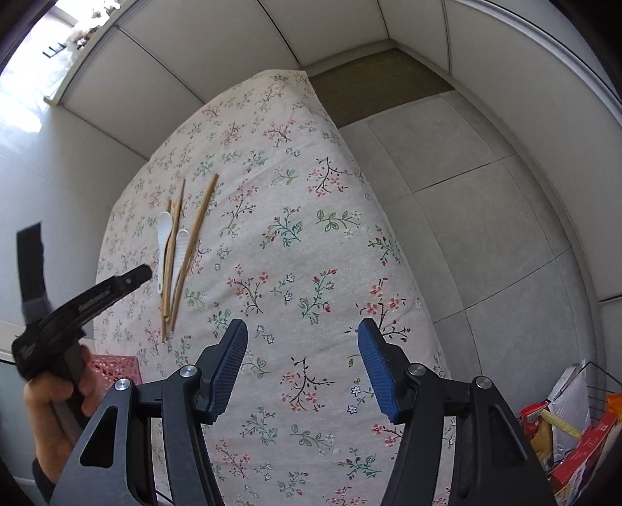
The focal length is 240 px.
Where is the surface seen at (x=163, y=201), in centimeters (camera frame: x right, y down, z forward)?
(-26.8, -11.7, 38.9)

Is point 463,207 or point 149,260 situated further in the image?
point 463,207

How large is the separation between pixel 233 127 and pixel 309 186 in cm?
21.8

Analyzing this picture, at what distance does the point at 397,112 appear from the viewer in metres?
0.596

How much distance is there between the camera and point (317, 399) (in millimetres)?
197

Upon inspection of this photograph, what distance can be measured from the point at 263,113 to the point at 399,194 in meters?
0.376

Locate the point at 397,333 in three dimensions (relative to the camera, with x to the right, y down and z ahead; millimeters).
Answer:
(79, 59, 183)

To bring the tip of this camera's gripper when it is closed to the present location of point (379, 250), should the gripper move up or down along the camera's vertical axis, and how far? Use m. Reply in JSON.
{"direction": "up", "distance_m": 0.048}

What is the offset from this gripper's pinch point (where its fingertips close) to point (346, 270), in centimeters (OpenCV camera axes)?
(3.8, -3.0, 8.5)

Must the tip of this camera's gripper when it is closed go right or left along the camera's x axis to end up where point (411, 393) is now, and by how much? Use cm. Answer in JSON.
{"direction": "right", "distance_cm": 3.5}

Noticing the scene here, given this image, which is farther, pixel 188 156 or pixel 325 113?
pixel 188 156

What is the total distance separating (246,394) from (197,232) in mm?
226

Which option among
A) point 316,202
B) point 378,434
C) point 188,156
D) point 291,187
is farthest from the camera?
point 188,156

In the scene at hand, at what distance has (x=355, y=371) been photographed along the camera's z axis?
19.0 cm

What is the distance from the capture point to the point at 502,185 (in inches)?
16.79

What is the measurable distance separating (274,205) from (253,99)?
0.822 feet

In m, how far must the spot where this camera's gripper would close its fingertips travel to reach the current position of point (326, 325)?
0.086

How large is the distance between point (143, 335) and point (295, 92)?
0.483m

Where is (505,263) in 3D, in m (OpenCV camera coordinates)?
(0.455, 0.001, 0.397)

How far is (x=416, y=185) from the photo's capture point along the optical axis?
52.7 cm

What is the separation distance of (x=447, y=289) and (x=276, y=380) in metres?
0.413

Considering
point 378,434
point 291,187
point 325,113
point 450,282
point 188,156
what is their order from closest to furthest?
point 378,434, point 291,187, point 325,113, point 188,156, point 450,282

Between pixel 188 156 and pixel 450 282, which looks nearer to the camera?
pixel 188 156

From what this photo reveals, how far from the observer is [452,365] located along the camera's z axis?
0.402 m

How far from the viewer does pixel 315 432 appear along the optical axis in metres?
0.188

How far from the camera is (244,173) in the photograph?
12.06 inches

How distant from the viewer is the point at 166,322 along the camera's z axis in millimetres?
297
